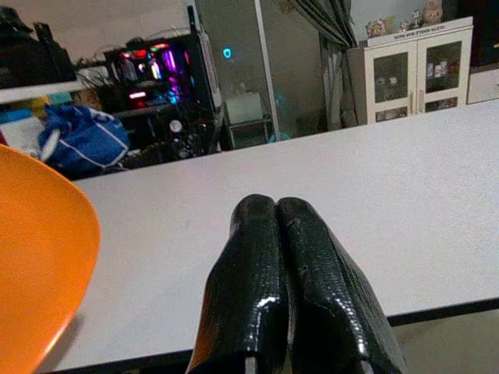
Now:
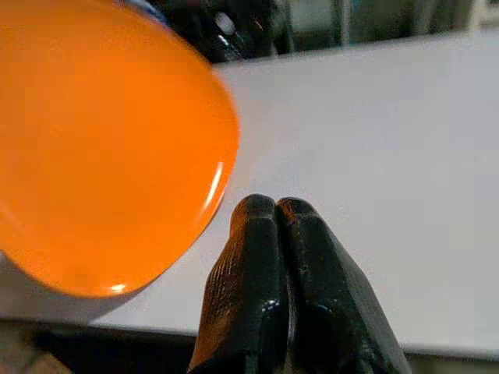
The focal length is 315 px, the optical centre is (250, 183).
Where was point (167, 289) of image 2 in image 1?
[168, 318]
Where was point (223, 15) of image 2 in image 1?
[174, 120]
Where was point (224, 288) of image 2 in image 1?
on the gripper
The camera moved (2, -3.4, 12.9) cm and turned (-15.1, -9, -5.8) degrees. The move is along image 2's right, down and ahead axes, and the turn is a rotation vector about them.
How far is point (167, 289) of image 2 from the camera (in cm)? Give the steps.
Same point in image 1: (168, 318)
Lens distortion: small
Corrected for the turn = (168, 318) rotated by (15.1, 9, 5.8) degrees = (215, 220)
Parallax in y = 220 - 289 = -69 px
Pixels from centre = 220 - 183 = 37 px
Depth = (focal length × move down - pixels from centre × move ahead) / parallax = (315 × (-3.4) - 37 × 12.9) / (-69) = (-1071 - 477.3) / (-69) = -1548.3 / (-69) = 22.4 cm
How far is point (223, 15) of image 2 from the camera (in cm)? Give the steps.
Same point in image 1: (174, 120)
Lens distortion: small
Corrected for the turn = (174, 120) rotated by (15.1, 9, 5.8) degrees = (232, 24)
Parallax in x = 232 - 223 = 9 px, too small to triangulate
Estimated depth ≈ 101.5 cm
